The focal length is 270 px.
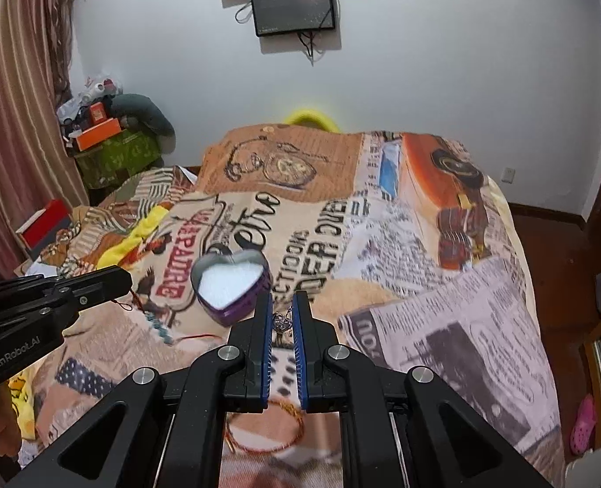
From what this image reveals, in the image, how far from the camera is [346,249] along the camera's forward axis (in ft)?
1.245

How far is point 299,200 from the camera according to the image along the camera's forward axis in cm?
53.7

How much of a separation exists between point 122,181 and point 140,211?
15.23 inches

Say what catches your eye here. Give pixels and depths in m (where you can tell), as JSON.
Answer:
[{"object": "heart-shaped purple tin", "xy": [232, 288], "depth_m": 0.321}, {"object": "small silver ring", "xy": [280, 321]}, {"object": "bedspread", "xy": [439, 294], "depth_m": 0.309}]

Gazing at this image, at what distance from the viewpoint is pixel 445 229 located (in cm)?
48.6

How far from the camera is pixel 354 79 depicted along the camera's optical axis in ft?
3.819

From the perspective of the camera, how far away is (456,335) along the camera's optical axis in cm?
26.0

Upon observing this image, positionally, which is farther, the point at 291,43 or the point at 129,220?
the point at 291,43

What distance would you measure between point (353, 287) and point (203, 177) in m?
0.521

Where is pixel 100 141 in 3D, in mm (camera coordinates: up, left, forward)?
(577, 1117, 1146)

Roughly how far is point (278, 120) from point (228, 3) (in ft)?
2.477

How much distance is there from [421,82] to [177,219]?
4.211 ft

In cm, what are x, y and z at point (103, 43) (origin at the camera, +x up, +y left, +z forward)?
(141.9, 135.9, 113.5)

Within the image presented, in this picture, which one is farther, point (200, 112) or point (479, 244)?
point (200, 112)

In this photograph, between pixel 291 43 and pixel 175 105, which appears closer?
pixel 291 43

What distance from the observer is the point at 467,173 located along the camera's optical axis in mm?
566

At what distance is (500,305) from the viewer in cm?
27.5

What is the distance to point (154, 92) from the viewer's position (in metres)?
1.369
